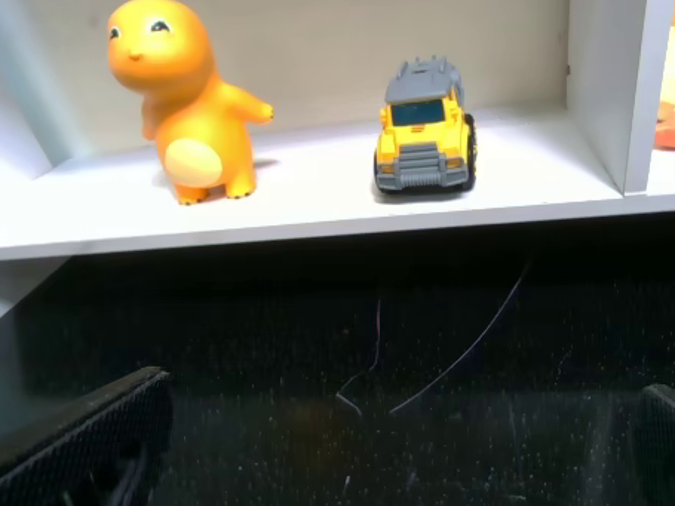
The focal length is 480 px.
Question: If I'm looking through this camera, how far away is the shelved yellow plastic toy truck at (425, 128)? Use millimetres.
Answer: 285 mm

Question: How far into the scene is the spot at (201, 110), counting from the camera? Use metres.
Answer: 0.333 m

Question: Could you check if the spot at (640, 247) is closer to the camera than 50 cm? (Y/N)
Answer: Y

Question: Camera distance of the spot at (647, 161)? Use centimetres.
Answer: 25.1 cm

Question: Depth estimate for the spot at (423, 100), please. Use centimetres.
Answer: 28.1 cm

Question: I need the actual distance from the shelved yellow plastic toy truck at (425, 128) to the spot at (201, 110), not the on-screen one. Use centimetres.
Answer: 15.3 cm

